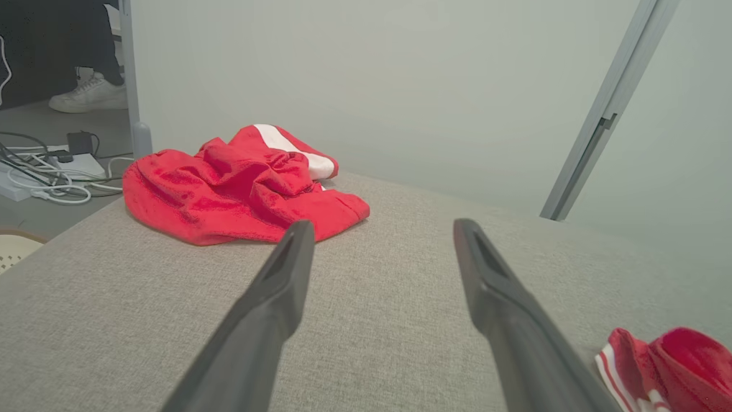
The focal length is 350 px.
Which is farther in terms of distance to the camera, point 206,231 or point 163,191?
point 163,191

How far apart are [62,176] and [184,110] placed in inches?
20.38

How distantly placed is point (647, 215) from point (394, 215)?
2.336ft

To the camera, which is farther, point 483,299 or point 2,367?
point 2,367

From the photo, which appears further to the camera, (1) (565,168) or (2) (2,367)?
(1) (565,168)

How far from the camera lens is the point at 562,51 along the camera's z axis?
640 mm

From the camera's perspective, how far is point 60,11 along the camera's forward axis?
1476 millimetres

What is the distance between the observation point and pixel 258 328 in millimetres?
71

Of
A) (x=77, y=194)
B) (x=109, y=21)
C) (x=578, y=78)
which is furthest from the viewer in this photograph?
(x=109, y=21)

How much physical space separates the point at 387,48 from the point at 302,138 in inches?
10.63

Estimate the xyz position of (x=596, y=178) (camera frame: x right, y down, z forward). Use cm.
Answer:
(51.5, -6.0, 74.9)

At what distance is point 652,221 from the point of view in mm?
767

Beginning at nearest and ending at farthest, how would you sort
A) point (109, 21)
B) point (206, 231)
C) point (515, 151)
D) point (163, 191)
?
1. point (206, 231)
2. point (163, 191)
3. point (515, 151)
4. point (109, 21)

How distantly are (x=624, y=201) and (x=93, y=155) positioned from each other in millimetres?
1553

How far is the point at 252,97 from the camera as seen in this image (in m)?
0.786

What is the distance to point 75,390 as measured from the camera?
0.668ft

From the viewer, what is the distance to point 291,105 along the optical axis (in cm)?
77.8

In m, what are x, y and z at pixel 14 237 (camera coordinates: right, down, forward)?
(-0.601, 0.054, 0.623)

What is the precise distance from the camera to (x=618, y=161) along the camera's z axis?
28.41 inches

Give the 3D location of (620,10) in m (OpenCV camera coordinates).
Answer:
(0.461, -0.356, 0.593)

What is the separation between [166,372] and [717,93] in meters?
0.965

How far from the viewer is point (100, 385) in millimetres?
207

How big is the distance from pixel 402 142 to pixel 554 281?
496 mm
